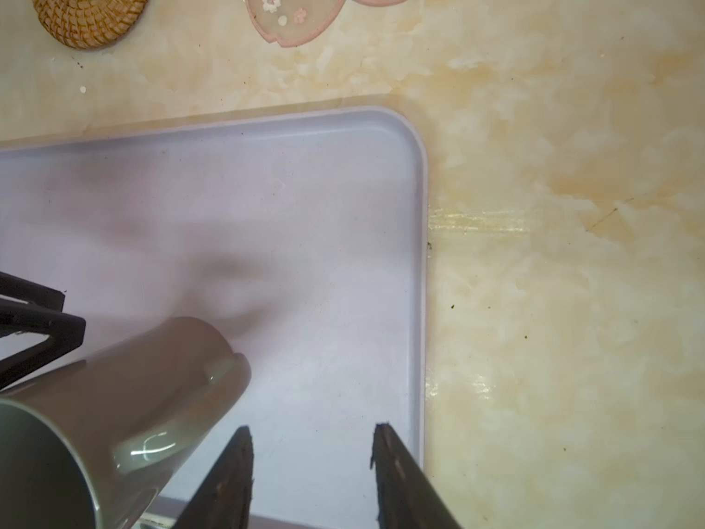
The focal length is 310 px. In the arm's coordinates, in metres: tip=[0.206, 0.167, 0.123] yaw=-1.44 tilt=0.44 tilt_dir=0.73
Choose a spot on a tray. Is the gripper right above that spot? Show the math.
Tray: at (250, 224)
Where the gripper would land: (353, 330)
Offset right in the image ≈ -0.070 m
Offset up in the image ≈ 0.064 m
Image right, in the arm's axes = (cos(yaw), sin(yaw)) = (cos(-1.44), sin(-1.44)) = (0.130, -0.991)
Image up, in the arm's axes = (-sin(yaw), cos(yaw)) = (0.991, 0.130)
Move = offset right · image right + offset up · image up = -0.070 · (0.130, -0.991) + 0.064 · (0.991, 0.130) = (0.054, 0.078) m
Goal = tip + move = (0.206, 0.167) + (0.054, 0.078) = (0.260, 0.245) m
Length of the move = √(0.054² + 0.078²) = 0.095 m
Lined up (within 0.02 m)? 0.095 ≥ 0.02, so no
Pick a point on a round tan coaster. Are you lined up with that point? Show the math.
Round tan coaster: at (87, 24)
Where the gripper would land: (353, 330)
Offset right in the image ≈ -0.187 m
Offset up in the image ≈ 0.194 m
Image right, in the arm's axes = (cos(yaw), sin(yaw)) = (cos(-1.44), sin(-1.44)) = (0.130, -0.991)
Image up, in the arm's axes = (-sin(yaw), cos(yaw)) = (0.991, 0.130)
Move = offset right · image right + offset up · image up = -0.187 · (0.130, -0.991) + 0.194 · (0.991, 0.130) = (0.168, 0.211) m
Goal = tip + move = (0.206, 0.167) + (0.168, 0.211) = (0.374, 0.378) m
Length of the move = √(0.168² + 0.211²) = 0.270 m
Lined up (within 0.02 m)? 0.270 ≥ 0.02, so no
